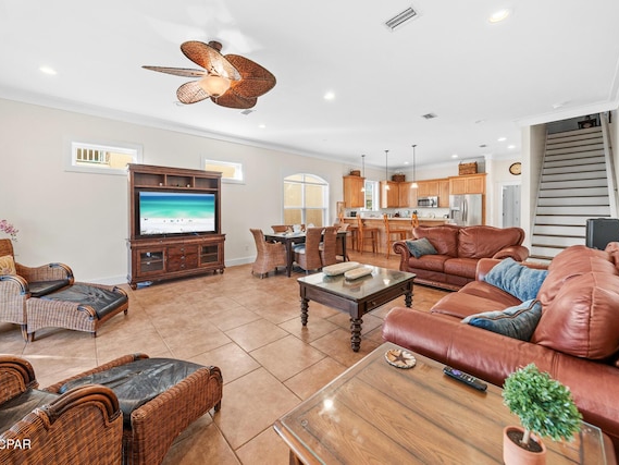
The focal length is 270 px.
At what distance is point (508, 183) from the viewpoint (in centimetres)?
817

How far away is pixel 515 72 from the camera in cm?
326

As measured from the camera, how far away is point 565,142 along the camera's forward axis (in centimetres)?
654

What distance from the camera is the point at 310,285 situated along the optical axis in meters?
2.63

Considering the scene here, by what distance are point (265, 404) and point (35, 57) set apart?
13.4 ft

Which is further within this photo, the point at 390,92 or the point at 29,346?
the point at 390,92

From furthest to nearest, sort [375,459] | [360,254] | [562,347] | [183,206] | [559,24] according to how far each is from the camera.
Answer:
[360,254] > [183,206] > [559,24] > [562,347] > [375,459]

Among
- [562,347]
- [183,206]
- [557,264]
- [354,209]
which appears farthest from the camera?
[354,209]

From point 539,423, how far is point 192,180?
523 cm

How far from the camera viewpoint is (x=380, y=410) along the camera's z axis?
970 mm

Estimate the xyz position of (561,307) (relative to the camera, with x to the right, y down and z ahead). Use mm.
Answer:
(1057, 315, 1155)

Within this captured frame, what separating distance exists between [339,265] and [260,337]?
1.20 m

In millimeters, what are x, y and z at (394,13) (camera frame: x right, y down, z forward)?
(701, -1821, 2245)

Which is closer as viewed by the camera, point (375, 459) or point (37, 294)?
point (375, 459)

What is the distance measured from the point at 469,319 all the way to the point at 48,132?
5.48 meters

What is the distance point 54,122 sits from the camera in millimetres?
3763

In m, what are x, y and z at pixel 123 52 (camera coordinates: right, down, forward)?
(-1.92, -1.85, 2.69)

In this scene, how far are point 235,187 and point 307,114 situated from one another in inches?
89.6

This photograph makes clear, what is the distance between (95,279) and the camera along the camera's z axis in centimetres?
417

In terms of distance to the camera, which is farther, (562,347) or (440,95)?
(440,95)

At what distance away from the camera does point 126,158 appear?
14.8 feet

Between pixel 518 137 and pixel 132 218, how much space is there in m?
8.03

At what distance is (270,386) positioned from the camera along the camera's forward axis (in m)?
1.87
